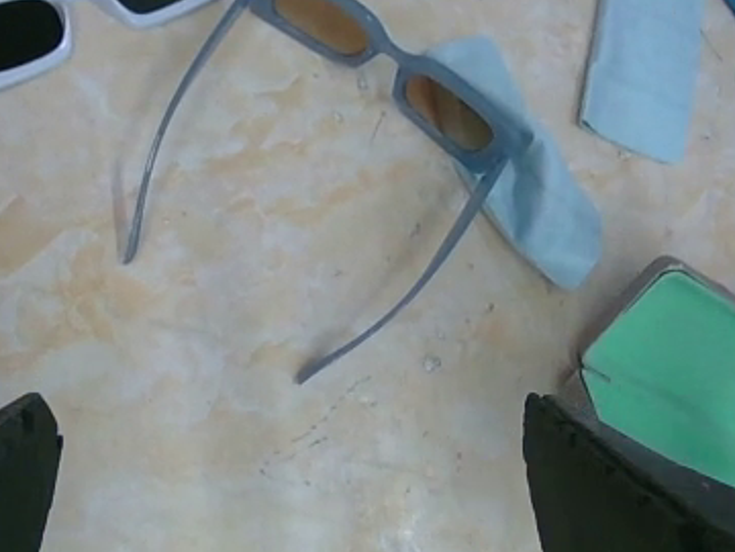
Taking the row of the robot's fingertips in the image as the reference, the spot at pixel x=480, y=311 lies above it.
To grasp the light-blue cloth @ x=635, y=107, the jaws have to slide right.
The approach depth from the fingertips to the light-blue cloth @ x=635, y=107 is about 29.4 cm.
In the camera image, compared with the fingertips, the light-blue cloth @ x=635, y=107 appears higher.
